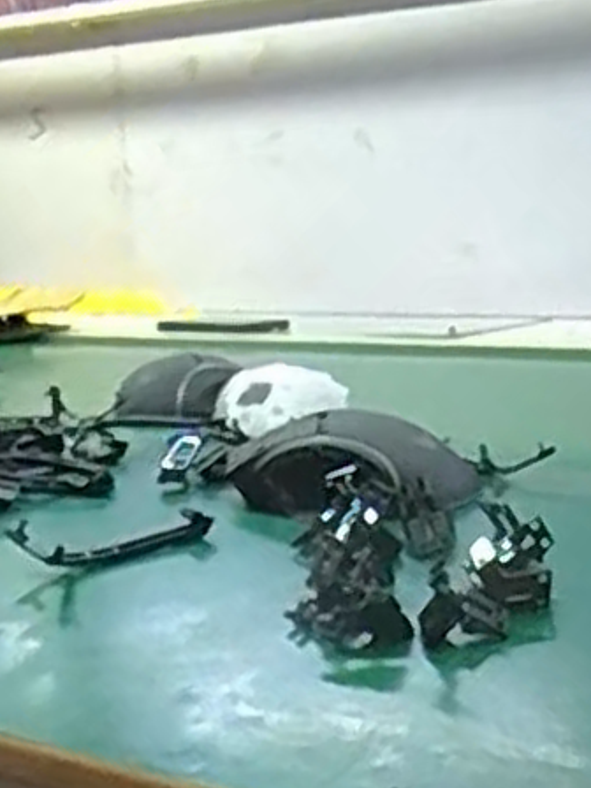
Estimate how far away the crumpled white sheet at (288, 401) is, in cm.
73.6
